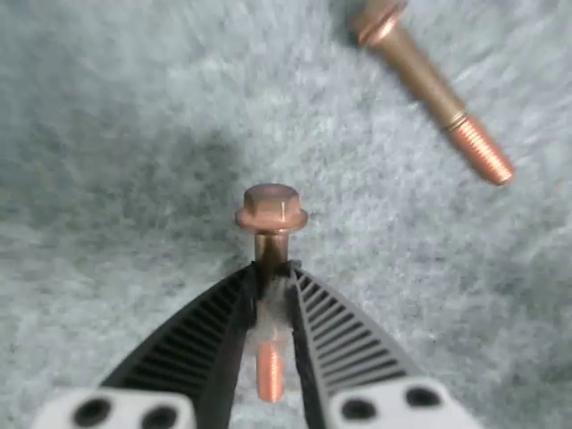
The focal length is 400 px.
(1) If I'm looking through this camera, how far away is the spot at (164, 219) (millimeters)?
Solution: 150
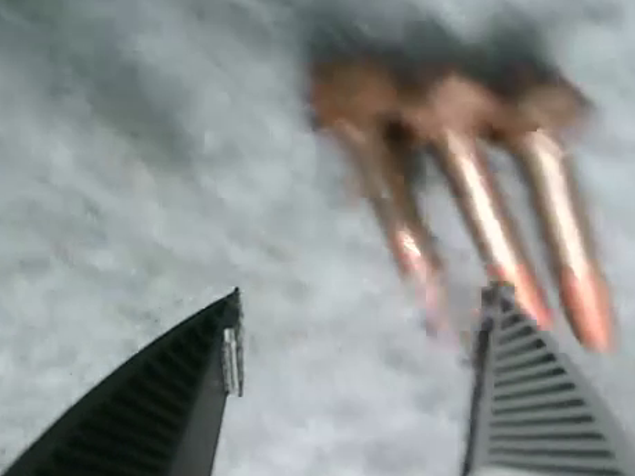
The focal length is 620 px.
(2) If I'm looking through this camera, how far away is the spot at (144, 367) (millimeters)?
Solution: 107
